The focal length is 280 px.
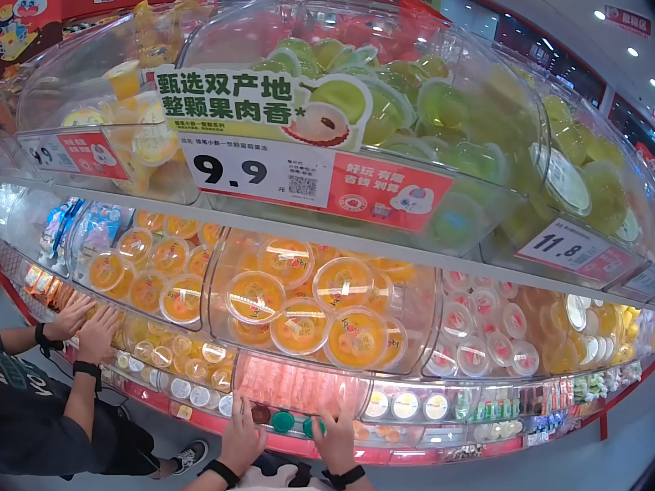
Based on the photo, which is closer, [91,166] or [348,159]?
[348,159]

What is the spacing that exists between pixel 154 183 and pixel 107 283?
0.230 m

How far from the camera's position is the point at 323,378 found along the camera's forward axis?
51.1 cm

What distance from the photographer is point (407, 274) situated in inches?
14.47

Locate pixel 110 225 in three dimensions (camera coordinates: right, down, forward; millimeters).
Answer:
(-399, -37, 402)

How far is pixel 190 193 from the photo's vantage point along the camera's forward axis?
0.230m

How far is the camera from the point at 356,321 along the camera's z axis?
30.9 cm

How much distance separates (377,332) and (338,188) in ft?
0.639

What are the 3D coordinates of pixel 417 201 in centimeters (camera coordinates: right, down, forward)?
(5.9, -2.8, 17.3)

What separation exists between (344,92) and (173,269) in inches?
15.04

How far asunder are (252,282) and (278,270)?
1.56 inches

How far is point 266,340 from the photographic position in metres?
0.328

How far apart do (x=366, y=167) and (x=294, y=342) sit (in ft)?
0.739

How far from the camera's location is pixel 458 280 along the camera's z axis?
1.437ft

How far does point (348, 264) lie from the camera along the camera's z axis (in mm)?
350

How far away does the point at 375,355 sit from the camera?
0.971 ft

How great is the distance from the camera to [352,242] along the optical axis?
9.38 inches

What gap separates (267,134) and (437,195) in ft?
0.353

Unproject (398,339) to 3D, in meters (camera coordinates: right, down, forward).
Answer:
(0.090, 0.116, 0.326)
